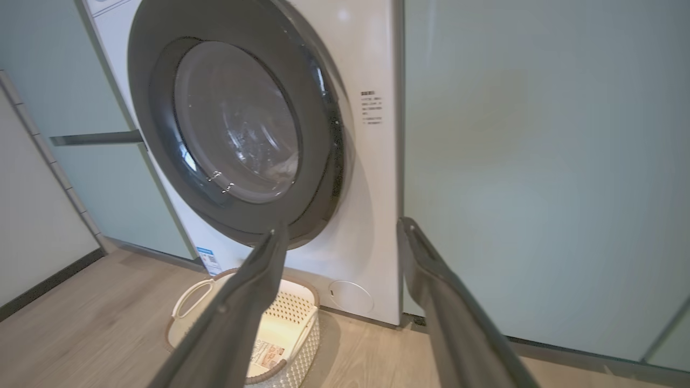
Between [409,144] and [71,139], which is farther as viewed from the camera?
[71,139]

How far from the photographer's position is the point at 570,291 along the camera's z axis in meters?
0.396

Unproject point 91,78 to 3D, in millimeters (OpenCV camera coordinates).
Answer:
(-569, -264, 570)

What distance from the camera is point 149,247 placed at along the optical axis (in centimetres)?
90.2

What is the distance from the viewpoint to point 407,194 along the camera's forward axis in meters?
0.412

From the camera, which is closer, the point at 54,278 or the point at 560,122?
the point at 560,122

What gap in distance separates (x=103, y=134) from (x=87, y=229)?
64.1 cm

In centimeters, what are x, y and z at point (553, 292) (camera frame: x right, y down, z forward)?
(34.0, 15.8, 40.7)

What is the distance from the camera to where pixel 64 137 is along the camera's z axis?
0.788 metres

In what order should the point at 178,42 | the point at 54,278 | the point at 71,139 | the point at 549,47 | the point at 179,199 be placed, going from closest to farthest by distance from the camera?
the point at 549,47, the point at 178,42, the point at 179,199, the point at 71,139, the point at 54,278

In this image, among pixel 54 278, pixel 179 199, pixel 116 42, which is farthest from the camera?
pixel 54 278

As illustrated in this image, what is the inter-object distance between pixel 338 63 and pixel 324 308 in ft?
1.886

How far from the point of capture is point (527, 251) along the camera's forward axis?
0.388 meters

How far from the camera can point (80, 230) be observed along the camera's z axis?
102.3cm

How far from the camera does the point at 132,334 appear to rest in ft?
2.291

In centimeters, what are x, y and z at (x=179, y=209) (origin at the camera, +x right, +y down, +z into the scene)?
(-43.0, 4.2, 69.2)

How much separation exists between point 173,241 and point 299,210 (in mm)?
565

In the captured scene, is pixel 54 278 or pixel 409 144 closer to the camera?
pixel 409 144

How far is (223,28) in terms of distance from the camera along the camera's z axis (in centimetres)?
37.3

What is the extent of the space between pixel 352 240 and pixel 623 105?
415mm

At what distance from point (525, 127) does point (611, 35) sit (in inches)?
4.49

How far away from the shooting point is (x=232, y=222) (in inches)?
22.58

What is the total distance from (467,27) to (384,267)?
402mm
